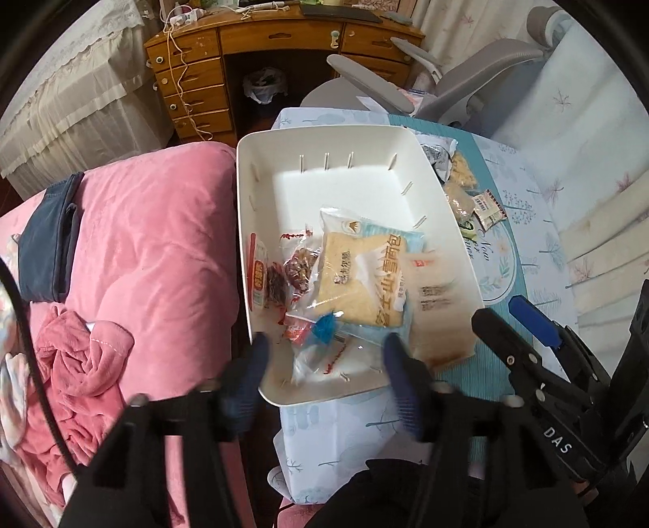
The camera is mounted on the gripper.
1. Is the camera closer to point (128,235) than to point (332,379)? Return JSON.
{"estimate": false}
2. If I'm looking through this camera, how far away is point (181,109), in cm? Return JSON.
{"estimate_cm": 87.0}
3. How much distance lies between point (119,205) and point (332,379), point to point, in cm? Return JSON.
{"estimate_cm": 61.6}
4. Point (119,205) — depth, in cm? Return JSON.
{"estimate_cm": 44.7}
5. Where along the depth axis is point (288,457), counting from the camera, in cm? Return JSON.
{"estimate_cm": 24.5}
